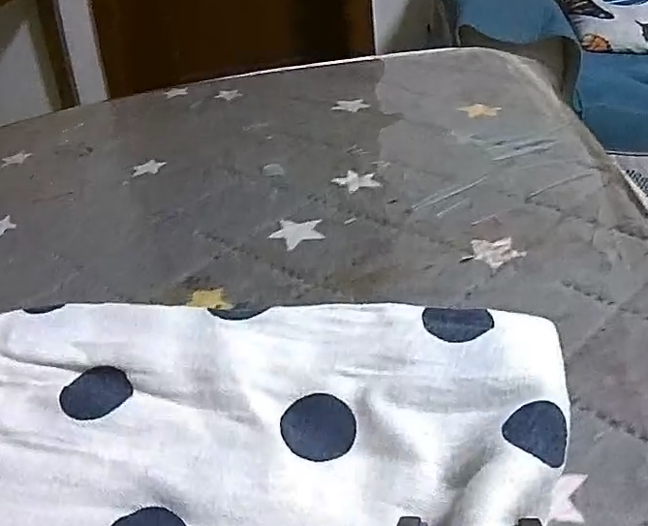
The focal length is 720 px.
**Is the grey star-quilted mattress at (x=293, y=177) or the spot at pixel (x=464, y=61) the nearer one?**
grey star-quilted mattress at (x=293, y=177)

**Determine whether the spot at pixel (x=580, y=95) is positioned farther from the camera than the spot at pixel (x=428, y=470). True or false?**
true

